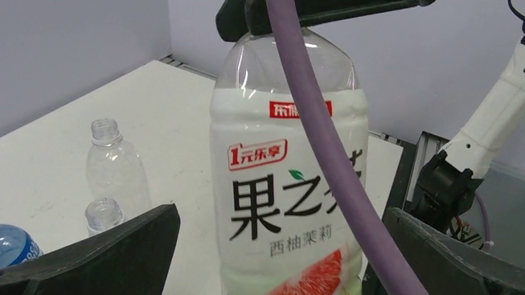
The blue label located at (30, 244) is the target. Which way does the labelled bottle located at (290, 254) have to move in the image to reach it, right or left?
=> left
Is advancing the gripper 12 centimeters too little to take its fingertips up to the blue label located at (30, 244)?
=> no
